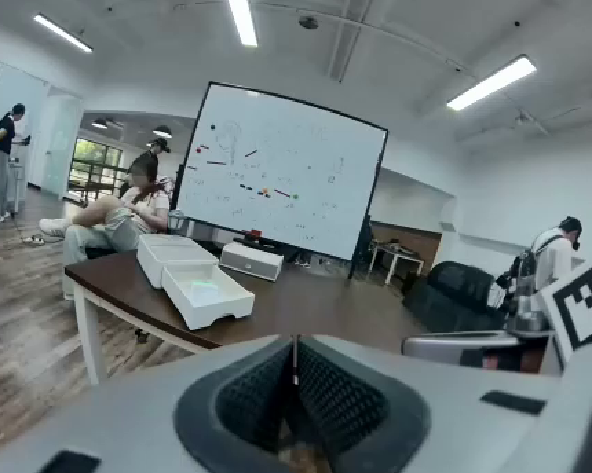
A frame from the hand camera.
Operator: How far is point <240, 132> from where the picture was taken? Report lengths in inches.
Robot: 45.6 in
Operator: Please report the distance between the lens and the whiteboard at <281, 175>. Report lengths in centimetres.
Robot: 120.7 cm
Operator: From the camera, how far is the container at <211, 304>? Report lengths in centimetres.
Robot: 42.3 cm
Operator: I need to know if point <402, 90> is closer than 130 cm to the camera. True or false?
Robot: False
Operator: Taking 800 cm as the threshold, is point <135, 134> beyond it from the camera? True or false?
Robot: False
